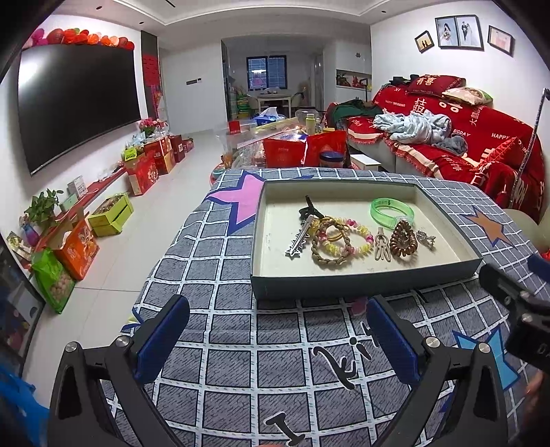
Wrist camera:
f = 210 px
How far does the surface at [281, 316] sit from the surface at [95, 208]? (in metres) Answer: Somewhere around 1.873 m.
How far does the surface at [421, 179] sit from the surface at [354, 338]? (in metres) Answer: Somewhere around 0.465 m.
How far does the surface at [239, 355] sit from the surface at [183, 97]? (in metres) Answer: Somewhere around 4.989 m.
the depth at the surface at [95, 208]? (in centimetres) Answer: Close to 126.1 cm.
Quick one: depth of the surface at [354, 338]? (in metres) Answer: The surface at [354, 338] sits about 0.162 m away.
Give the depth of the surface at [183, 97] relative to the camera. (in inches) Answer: Roughly 139.1 in from the viewpoint.
